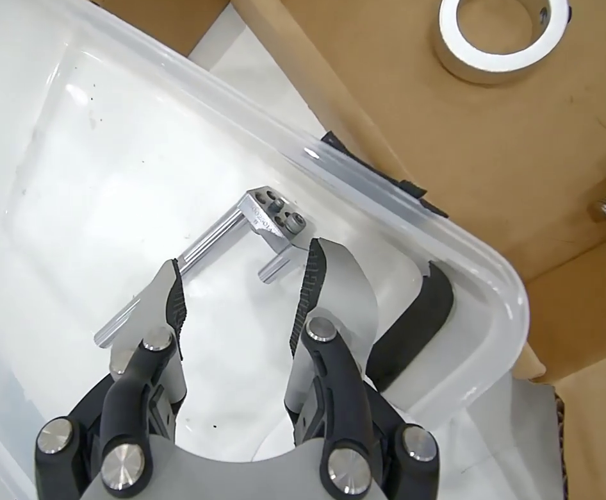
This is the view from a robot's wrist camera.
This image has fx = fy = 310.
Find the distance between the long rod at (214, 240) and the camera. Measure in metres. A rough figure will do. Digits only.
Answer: 0.19
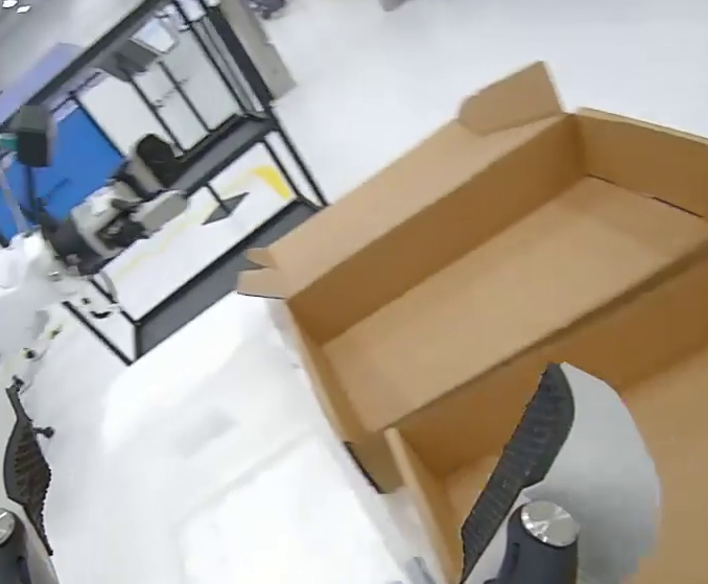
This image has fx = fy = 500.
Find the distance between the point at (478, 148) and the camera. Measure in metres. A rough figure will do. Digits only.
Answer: 0.59
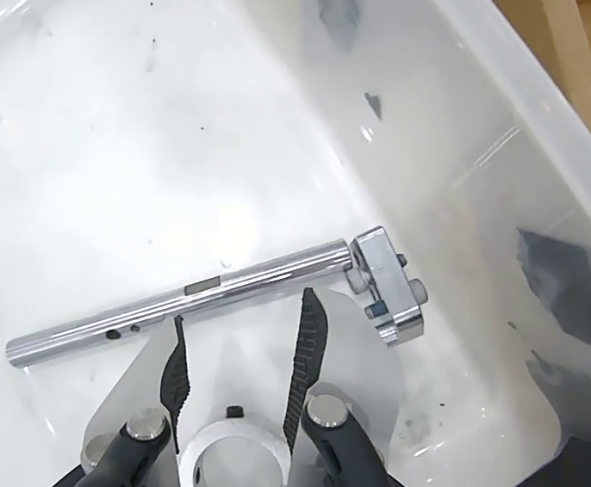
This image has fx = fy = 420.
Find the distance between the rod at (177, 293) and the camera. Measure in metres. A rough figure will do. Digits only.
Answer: 0.18
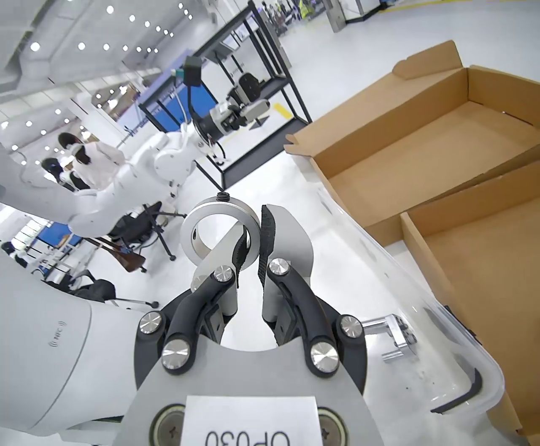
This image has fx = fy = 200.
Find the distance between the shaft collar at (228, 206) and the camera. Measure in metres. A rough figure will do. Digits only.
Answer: 0.13
